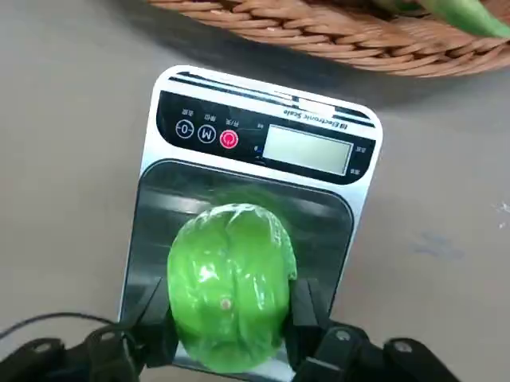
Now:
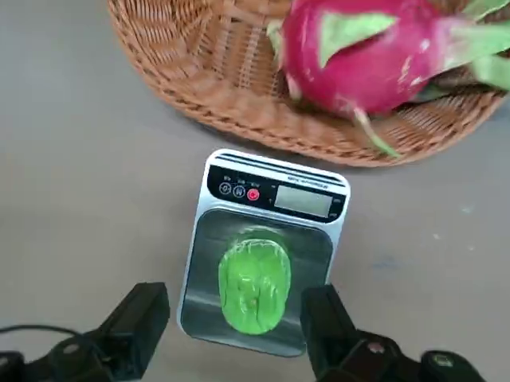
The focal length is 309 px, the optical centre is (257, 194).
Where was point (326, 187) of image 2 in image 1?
[344, 127]
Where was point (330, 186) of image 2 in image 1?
[350, 126]
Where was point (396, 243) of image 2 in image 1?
[445, 217]
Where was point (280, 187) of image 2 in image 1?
[271, 127]
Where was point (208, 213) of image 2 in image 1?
[157, 168]
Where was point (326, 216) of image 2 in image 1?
[343, 173]
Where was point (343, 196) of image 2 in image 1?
[372, 143]
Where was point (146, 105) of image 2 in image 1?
out of view
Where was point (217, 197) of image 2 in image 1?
[173, 143]
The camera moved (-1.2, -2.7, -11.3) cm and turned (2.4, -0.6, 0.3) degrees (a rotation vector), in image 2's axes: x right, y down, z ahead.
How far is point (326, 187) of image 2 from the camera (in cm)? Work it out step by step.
Match in image 1: (344, 127)
Lens distortion: small
Corrected for the turn = (344, 127) rotated by (-2.4, 0.6, -0.3) degrees = (346, 140)
Disparity in y = 140 - 187 = -47 px
Pixels from centre = 140 - 194 = -54 px
Depth = (focal length * move down - pixels from centre * move ahead) / disparity = (309 * (-2.7) - (-54) * (-11.3)) / (-47) = (-834.3 - 610.2) / (-47) = -1444.5 / (-47) = 30.7 cm
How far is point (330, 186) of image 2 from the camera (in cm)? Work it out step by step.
Match in image 1: (350, 126)
Lens distortion: small
Corrected for the turn = (350, 126) rotated by (-2.4, 0.6, -0.3) degrees = (352, 139)
Disparity in y = 139 - 186 = -47 px
Pixels from centre = 139 - 194 = -55 px
Depth = (focal length * move down - pixels from centre * move ahead) / disparity = (309 * (-2.7) - (-55) * (-11.3)) / (-47) = (-834.3 - 621.5) / (-47) = -1455.8 / (-47) = 31.0 cm
